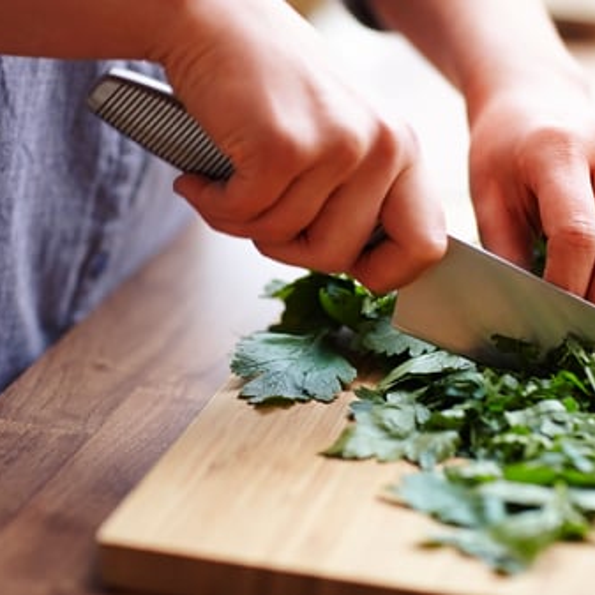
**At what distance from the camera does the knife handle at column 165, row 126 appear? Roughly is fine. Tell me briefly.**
Maybe 77 centimeters.

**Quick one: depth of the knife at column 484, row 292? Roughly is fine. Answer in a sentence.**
It's 81 centimeters away.

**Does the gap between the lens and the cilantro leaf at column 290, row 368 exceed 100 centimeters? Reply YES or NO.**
NO.

